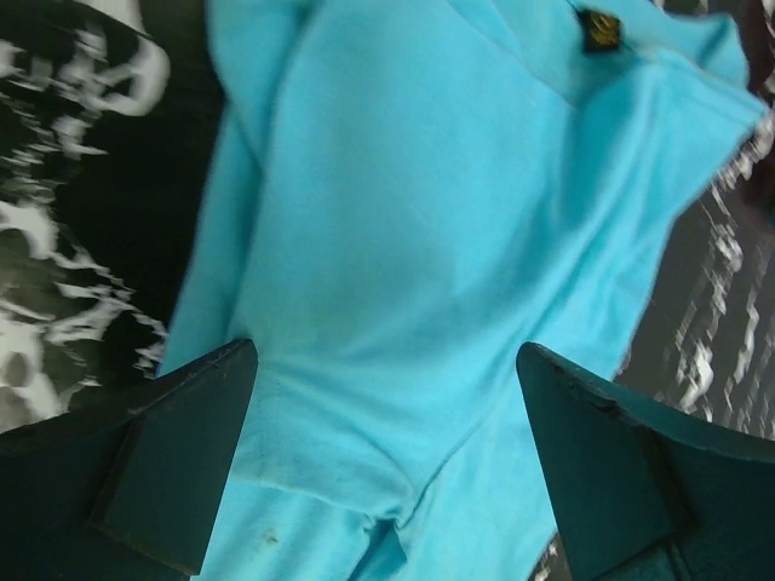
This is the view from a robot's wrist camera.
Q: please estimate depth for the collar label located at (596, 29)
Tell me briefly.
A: Its depth is about 18.2 centimetres.
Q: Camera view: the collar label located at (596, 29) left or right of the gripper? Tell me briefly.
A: right
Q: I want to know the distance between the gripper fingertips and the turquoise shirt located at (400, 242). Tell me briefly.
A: It's 3.9 centimetres.
